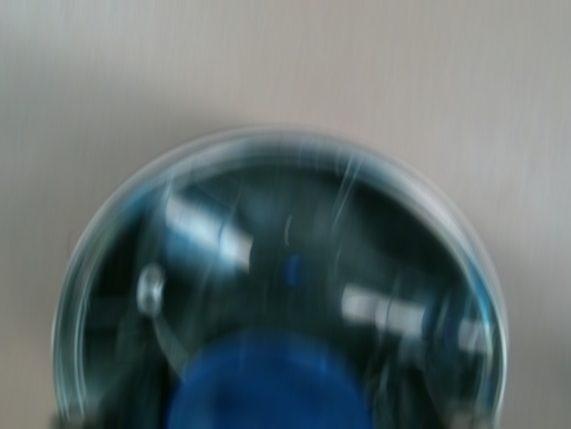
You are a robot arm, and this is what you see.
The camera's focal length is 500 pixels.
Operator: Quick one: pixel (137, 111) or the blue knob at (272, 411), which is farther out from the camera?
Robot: Pixel (137, 111).
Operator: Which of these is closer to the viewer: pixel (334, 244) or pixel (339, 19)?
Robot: Pixel (334, 244).
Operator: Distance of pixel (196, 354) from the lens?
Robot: ~205mm.
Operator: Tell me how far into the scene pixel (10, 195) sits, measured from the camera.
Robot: ~272mm.
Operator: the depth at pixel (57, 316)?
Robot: ~193mm.
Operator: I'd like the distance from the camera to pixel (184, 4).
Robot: ~252mm.
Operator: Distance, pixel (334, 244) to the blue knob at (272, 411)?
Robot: ~78mm.
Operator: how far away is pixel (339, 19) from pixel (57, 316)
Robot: ~186mm.
